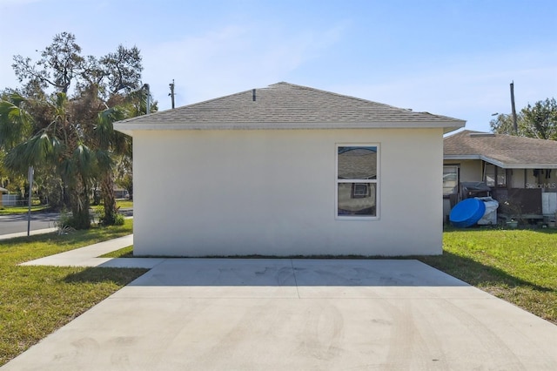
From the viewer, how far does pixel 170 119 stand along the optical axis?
8703mm

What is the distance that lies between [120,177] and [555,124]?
30953 millimetres

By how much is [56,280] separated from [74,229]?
8.74 metres

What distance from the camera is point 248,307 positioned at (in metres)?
5.14

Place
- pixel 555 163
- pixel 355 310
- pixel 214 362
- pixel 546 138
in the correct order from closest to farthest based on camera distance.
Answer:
pixel 214 362 → pixel 355 310 → pixel 555 163 → pixel 546 138

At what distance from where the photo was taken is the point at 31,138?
1287 centimetres

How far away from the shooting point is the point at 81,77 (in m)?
32.5

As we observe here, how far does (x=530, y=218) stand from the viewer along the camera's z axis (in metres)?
15.4

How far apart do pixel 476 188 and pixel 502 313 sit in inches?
471

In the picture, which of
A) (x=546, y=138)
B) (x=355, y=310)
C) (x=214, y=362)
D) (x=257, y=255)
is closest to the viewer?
(x=214, y=362)

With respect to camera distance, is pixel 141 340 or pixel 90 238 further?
pixel 90 238

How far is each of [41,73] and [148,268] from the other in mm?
31359

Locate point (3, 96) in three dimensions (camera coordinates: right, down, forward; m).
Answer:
(-9.48, -3.07, 13.72)

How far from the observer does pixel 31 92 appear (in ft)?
90.8

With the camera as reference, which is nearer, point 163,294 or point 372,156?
point 163,294

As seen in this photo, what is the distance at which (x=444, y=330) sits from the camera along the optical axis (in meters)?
4.38

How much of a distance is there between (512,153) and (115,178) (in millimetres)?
18602

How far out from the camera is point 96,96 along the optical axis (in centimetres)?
1589

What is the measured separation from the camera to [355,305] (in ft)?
17.3

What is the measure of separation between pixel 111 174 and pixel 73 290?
10.5m

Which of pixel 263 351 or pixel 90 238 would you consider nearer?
pixel 263 351

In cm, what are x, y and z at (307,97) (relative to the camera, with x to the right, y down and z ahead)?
(75, -227, 1023)

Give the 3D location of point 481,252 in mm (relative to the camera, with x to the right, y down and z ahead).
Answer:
(4770, 1563, 9359)
